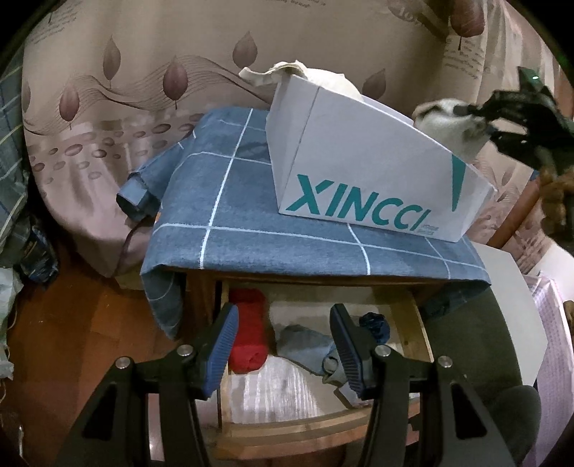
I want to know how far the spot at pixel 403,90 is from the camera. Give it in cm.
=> 36.4 centimeters
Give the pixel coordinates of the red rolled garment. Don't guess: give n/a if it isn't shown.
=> 248,334
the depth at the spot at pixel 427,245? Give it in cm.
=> 23.6 centimeters
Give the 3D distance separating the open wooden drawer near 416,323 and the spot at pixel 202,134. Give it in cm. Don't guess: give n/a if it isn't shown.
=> 50.6 centimeters
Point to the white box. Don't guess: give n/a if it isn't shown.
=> 358,161
